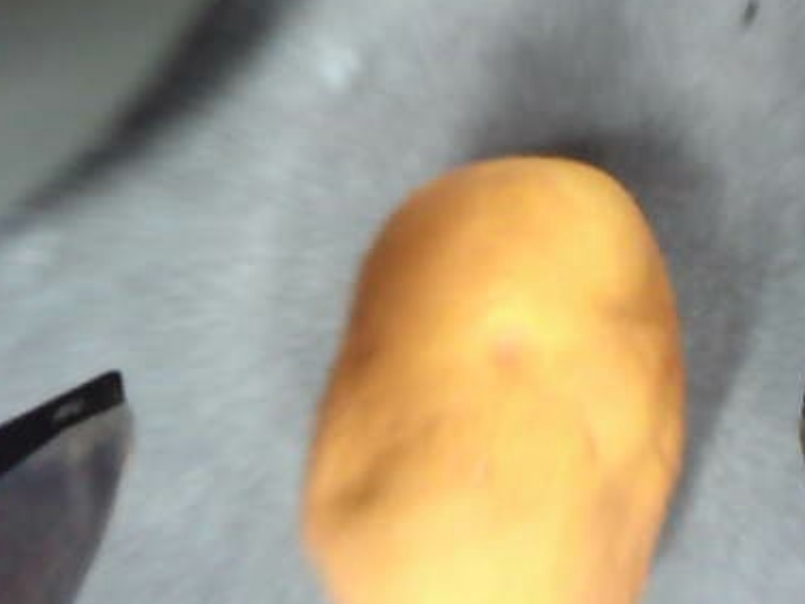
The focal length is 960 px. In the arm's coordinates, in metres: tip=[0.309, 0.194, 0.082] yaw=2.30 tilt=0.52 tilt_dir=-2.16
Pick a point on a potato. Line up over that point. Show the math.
Potato: at (502, 410)
Spot straight below the gripper: (481, 392)
Gap right in the picture ~ 0.004 m
Gap up in the picture ~ -0.002 m
Picture right, in the arm's axes = (cos(yaw), sin(yaw)) = (cos(2.30), sin(2.30)) = (-0.666, 0.746)
Picture up, in the arm's axes = (-sin(yaw), cos(yaw)) = (-0.746, -0.666)
Move = gap right * picture right + gap up * picture up = 0.004 * (-0.666, 0.746) + (-0.002) * (-0.746, -0.666) = (-0.001, 0.004) m
Target = tip + move = (0.309, 0.194) + (-0.001, 0.004) = (0.308, 0.198) m
Length of the move = sqrt((-0.001)**2 + 0.004**2) = 0.004 m
Lined up before moving (within 0.02 m)? 0.004 < 0.02, so yes
